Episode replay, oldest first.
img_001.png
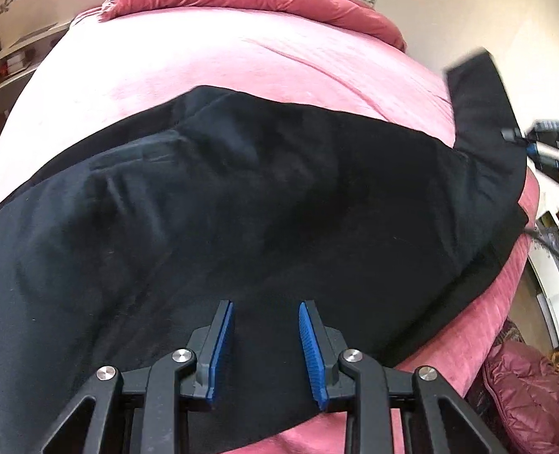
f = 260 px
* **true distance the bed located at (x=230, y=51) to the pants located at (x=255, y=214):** 0.381 meters
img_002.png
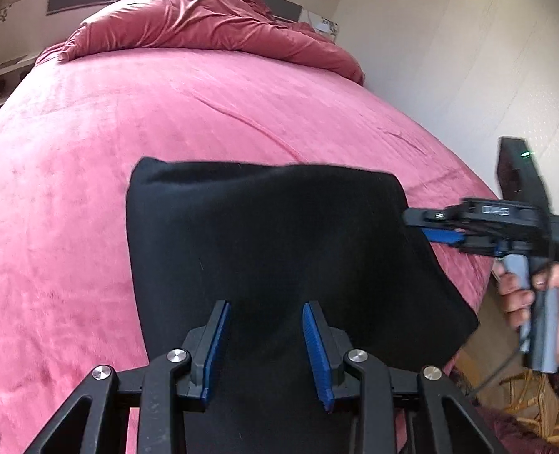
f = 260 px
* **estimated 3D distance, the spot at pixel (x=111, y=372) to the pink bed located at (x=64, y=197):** 0.250 meters
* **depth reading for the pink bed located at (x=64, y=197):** 0.207 meters
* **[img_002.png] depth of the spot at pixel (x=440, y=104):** 1.434 meters
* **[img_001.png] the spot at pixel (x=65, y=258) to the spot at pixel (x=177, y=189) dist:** 0.079 meters
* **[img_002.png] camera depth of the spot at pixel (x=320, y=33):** 1.673 meters
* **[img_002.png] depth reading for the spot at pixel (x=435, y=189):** 0.542 meters
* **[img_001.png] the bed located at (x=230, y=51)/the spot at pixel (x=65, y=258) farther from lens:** The bed located at (x=230, y=51)
